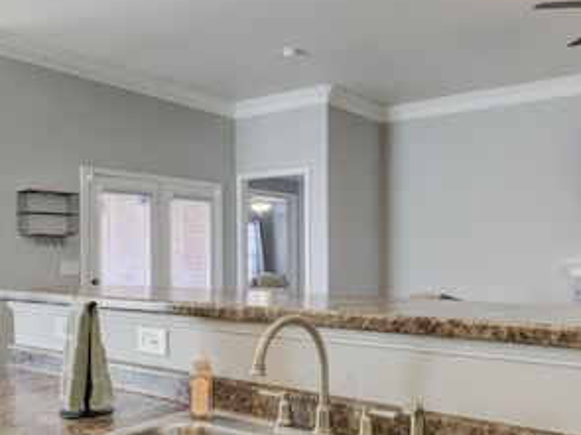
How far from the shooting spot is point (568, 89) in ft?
17.4

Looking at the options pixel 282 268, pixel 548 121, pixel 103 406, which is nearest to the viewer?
pixel 103 406

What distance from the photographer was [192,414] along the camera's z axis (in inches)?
63.0

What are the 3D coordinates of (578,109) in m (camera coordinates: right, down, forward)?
(2.40, -0.88, 5.28)

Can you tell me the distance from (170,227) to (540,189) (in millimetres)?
3230

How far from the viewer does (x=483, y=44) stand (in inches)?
176

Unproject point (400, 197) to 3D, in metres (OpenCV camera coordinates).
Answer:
(1.09, -0.18, 6.15)

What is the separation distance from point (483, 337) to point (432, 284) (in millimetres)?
4767

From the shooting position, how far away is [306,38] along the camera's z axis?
4376 mm

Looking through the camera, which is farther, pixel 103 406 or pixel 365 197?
pixel 365 197

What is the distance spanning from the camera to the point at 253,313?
1.62m

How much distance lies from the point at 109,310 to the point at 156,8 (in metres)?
2.43

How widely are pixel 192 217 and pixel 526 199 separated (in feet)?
9.79

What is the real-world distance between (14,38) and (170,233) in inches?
76.0

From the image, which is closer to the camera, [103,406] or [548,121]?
[103,406]

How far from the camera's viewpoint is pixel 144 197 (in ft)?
17.2

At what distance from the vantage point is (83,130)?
477 centimetres

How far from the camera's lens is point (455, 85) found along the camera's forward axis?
550cm

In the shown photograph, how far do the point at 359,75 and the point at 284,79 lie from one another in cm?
63

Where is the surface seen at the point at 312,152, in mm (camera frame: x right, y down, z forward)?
(192, -563, 5594)

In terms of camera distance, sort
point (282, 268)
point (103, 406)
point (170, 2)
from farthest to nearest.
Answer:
point (282, 268)
point (170, 2)
point (103, 406)

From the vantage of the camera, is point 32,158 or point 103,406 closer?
point 103,406

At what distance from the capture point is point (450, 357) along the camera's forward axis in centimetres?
131
